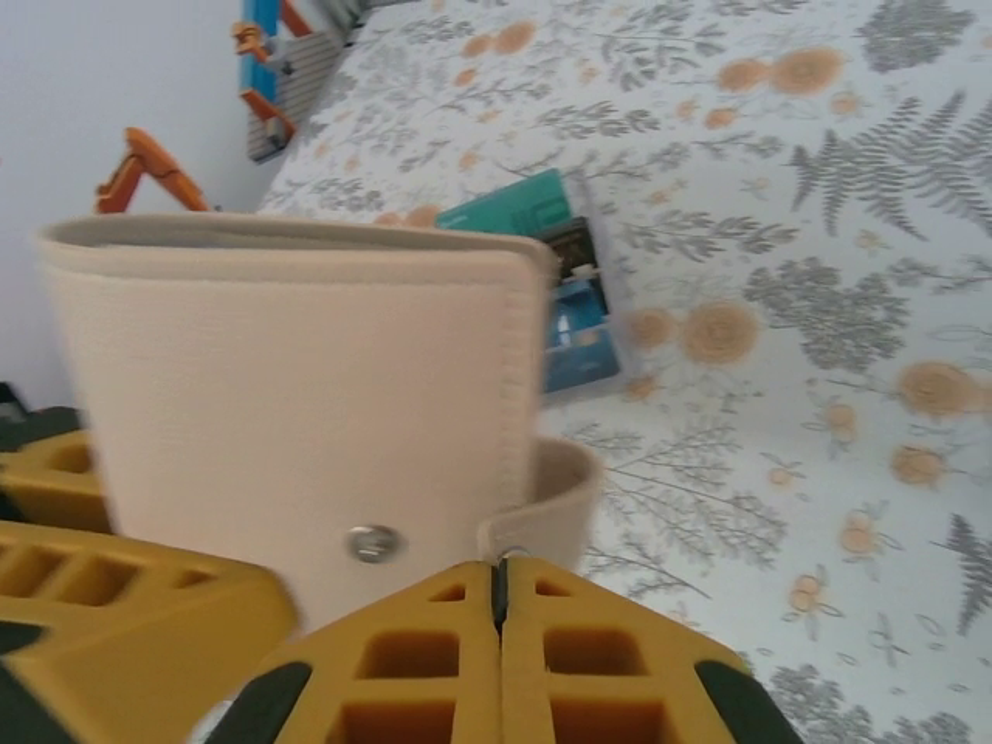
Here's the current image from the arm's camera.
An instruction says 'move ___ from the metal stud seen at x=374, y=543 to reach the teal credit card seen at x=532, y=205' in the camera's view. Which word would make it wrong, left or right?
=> left
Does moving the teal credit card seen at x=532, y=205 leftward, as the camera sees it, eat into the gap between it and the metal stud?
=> yes
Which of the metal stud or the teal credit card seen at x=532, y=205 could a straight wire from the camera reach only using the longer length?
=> the teal credit card
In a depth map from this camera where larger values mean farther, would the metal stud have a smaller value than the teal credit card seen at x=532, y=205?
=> yes
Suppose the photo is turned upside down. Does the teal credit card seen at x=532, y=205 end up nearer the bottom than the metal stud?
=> yes
